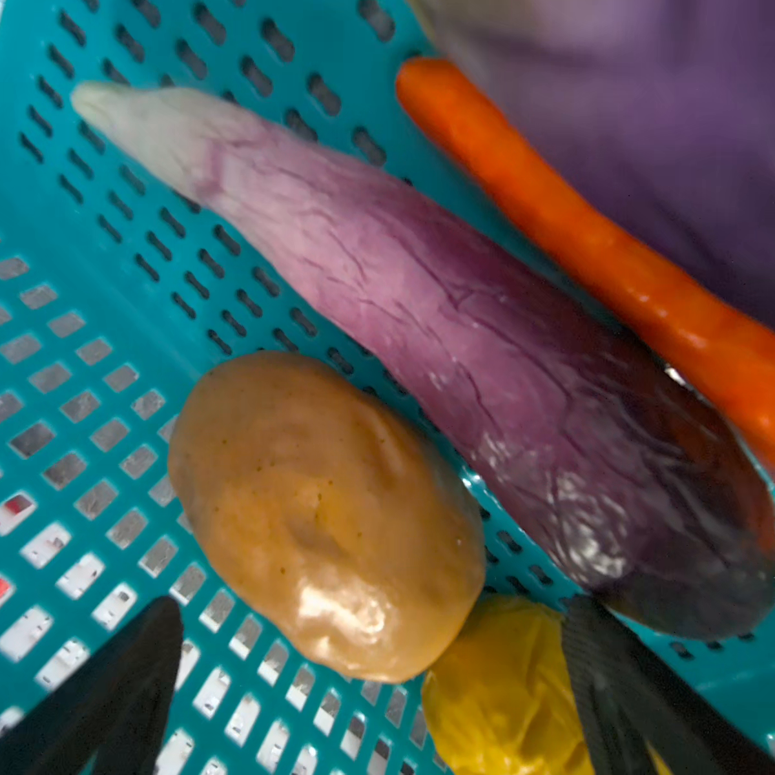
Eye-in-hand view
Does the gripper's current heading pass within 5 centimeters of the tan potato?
yes
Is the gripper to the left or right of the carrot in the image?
left
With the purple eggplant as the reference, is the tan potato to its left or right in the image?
left
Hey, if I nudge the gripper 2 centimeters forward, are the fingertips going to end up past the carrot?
yes
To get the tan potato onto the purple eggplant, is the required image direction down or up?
up
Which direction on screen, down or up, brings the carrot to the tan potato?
down
